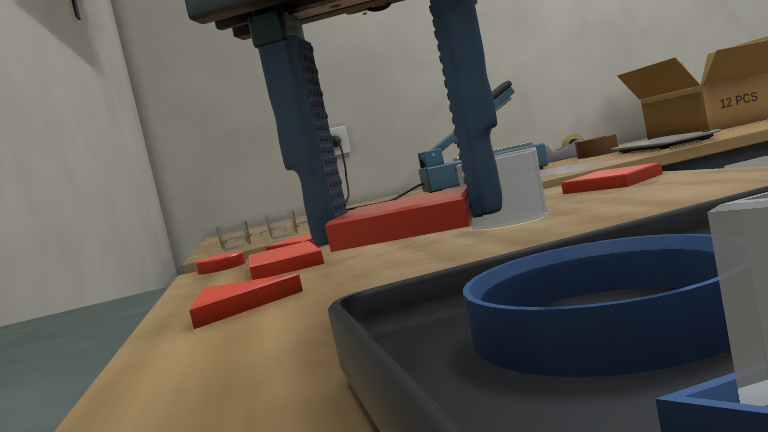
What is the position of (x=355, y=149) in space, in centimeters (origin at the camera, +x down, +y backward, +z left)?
(-20.6, -195.1, 8.8)

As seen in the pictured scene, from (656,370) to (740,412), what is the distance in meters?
0.048

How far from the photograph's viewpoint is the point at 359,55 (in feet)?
6.375

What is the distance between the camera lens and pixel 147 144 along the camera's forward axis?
1.818 metres

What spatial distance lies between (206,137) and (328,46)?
0.459 metres

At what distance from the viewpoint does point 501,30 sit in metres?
2.041

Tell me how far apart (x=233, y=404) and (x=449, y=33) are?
0.133 metres

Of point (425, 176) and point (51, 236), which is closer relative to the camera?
point (51, 236)

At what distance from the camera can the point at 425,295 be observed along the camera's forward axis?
7.04 inches

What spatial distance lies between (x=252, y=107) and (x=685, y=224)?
1780mm

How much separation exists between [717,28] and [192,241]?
6.301ft

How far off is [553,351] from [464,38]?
123 mm

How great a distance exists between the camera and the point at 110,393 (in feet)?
0.687

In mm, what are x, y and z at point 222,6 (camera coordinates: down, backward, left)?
(-69, -209, 54)

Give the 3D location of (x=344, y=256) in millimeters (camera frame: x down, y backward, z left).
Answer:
(27, -424, 27)

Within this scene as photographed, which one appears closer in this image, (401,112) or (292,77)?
(292,77)

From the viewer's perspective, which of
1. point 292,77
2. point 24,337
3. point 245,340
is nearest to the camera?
point 292,77

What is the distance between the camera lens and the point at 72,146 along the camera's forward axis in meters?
0.984

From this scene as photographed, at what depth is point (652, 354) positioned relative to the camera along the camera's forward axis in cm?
11.1

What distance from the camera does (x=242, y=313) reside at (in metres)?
0.300

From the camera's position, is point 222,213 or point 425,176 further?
point 222,213

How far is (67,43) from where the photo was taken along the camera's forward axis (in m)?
1.116

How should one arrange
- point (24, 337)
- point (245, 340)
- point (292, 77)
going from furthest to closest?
point (24, 337)
point (245, 340)
point (292, 77)
